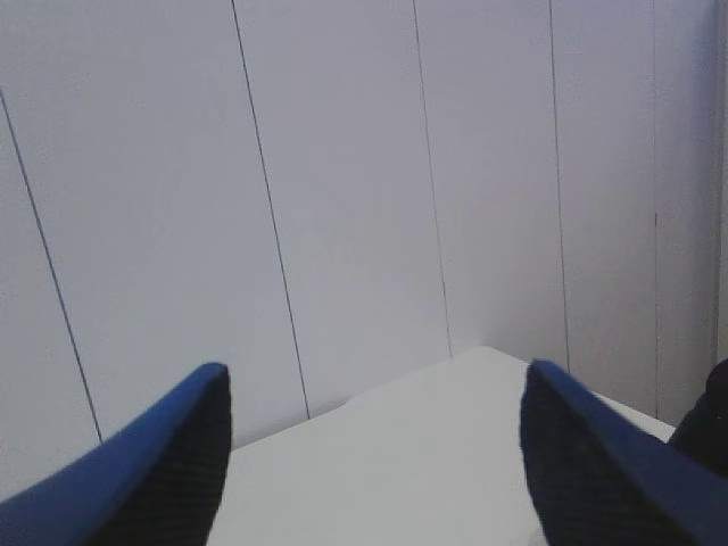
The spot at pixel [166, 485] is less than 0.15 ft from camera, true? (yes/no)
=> No
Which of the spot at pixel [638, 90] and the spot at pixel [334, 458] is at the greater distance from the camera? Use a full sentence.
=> Checking the spot at pixel [638, 90] against the spot at pixel [334, 458], the farther from the camera turns out to be the spot at pixel [638, 90].
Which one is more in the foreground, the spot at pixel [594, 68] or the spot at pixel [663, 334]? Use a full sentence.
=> The spot at pixel [594, 68] and the spot at pixel [663, 334] differ in depth, and the closer of them is the spot at pixel [594, 68].
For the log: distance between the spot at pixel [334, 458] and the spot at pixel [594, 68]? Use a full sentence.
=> The spot at pixel [334, 458] and the spot at pixel [594, 68] sit about 3.9 ft from each other.
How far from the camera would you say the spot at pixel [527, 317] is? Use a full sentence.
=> The estimated depth of the spot at pixel [527, 317] from the camera is 5.2 ft.
